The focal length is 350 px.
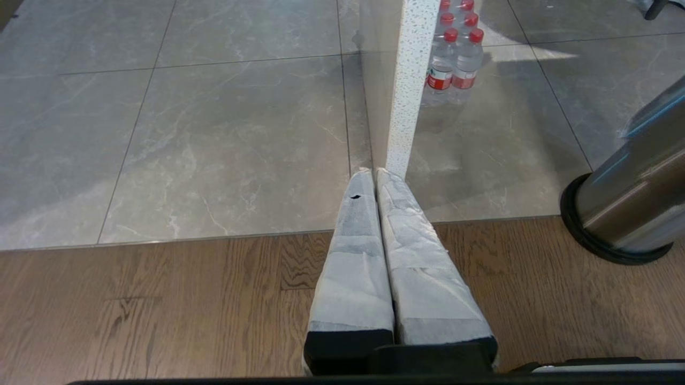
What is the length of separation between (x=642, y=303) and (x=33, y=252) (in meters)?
1.35

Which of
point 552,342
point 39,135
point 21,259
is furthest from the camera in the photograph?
point 39,135

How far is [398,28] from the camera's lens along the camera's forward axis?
0.40 meters

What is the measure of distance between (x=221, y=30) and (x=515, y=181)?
1065 mm

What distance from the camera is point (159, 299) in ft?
2.44

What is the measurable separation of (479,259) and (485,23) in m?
0.85

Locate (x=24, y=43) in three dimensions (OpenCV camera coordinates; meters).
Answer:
(-1.101, -0.545, 1.199)

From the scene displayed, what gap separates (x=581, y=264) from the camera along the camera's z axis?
2.474ft

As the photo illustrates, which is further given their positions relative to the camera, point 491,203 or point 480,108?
point 480,108

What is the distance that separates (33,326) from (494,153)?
1.13 meters

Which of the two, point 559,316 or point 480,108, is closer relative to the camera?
point 559,316

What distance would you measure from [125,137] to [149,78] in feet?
0.79

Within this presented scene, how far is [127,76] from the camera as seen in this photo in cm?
109.9

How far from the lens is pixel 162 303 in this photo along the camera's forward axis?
0.74 meters

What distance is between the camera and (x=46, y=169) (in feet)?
3.04

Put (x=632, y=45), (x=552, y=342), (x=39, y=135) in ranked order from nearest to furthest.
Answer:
(x=552, y=342) < (x=39, y=135) < (x=632, y=45)

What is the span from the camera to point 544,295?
2.384 feet

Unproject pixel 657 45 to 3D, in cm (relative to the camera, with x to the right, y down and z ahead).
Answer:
(98.7, -48.6, 107.9)

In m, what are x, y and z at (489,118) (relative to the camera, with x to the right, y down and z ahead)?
(0.408, -0.224, 0.961)

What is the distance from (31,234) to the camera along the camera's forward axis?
83.1 centimetres

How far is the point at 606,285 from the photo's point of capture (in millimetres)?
732

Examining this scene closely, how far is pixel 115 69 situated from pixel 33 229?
56.8 centimetres

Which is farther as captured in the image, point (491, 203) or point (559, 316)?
point (491, 203)
